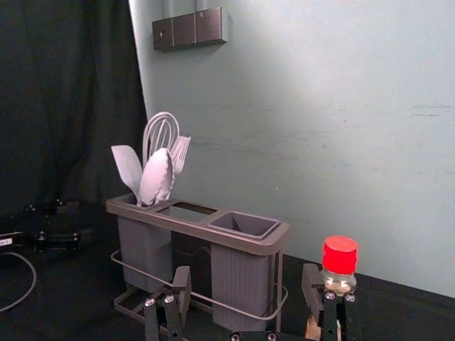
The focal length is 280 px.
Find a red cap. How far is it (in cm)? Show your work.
Location: (340, 249)
Edge pixels: (337, 273), (341, 236)
Size in the image = √((341 - 337)² + (273 - 236)²) = 37 px
Physical size ≈ 3.5 cm
Depth = focal length × physical size / size in the image = 280 × 3.5 / 37 = 26.5 cm
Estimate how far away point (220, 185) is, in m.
0.948
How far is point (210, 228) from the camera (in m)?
0.282
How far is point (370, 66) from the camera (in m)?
0.661
